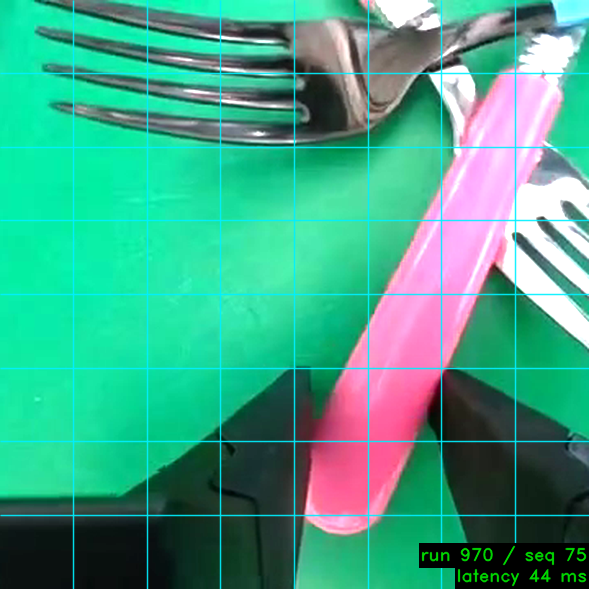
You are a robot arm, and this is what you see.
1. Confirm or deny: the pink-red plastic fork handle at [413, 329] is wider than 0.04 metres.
No
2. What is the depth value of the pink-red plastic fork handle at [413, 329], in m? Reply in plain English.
About 0.089 metres.
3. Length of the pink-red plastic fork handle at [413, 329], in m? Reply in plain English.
I'd put the pink-red plastic fork handle at [413, 329] at 0.085 metres.
